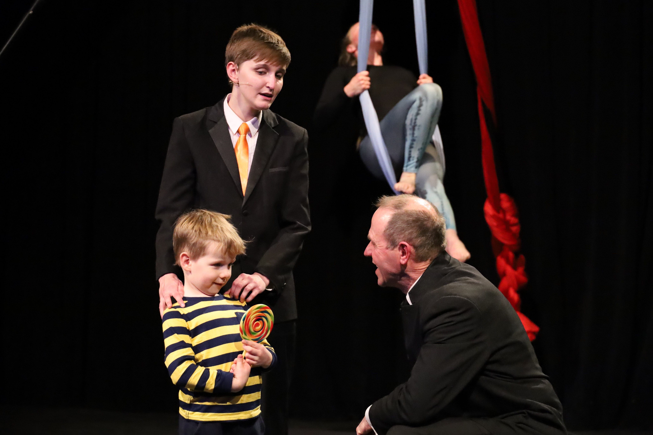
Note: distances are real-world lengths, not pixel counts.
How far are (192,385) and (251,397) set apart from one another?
0.89 ft

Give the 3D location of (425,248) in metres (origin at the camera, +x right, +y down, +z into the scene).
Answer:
(0.29, 0.09, 4.08)

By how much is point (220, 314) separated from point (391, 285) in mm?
718

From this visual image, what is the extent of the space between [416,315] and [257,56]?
0.98 metres

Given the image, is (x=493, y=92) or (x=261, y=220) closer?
(x=261, y=220)

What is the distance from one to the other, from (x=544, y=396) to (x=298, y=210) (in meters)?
1.10

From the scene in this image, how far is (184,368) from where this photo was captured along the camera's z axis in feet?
12.0

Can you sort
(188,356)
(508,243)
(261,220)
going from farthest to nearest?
(508,243) → (261,220) → (188,356)

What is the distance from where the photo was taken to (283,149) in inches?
176

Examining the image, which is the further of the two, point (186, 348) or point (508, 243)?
point (508, 243)

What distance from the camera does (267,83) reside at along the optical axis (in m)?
4.31

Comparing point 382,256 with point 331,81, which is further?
point 331,81

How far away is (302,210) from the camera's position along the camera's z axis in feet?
15.0

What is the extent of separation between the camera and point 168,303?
13.2 ft

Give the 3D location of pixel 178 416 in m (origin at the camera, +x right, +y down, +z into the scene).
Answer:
(-0.85, 1.15, 7.90)

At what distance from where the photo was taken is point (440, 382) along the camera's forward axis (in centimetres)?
370

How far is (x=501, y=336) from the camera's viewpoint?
3.83 m

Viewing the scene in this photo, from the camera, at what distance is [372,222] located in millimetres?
4234

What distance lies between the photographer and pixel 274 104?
7.98 meters

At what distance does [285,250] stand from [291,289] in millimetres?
208

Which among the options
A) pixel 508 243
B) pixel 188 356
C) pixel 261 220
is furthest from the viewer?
pixel 508 243

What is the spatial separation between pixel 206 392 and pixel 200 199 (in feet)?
2.84

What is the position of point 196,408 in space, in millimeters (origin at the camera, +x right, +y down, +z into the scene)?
(-360, 532, 3811)
